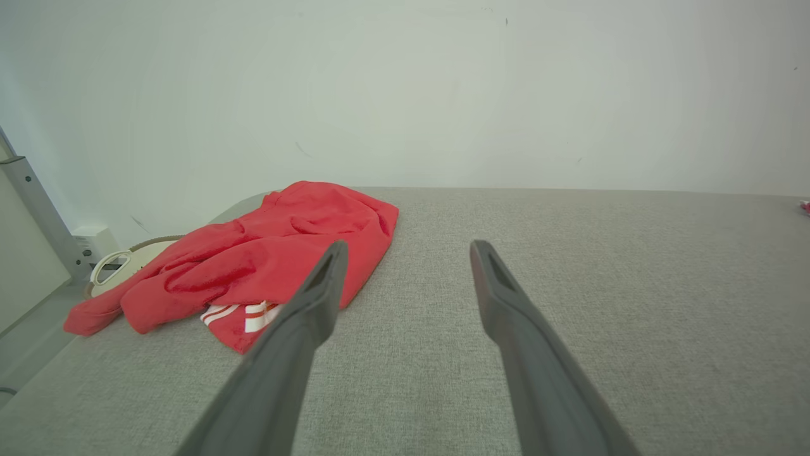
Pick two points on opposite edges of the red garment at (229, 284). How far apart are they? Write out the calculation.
True span ≈ 25.5 cm
Endpoints: (134, 328), (397, 210)
Span in the image = √((397 - 134)² + (328 - 210)²) = 288 px
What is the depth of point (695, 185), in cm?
60.6
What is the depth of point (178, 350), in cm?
21.8
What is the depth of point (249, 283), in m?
0.231
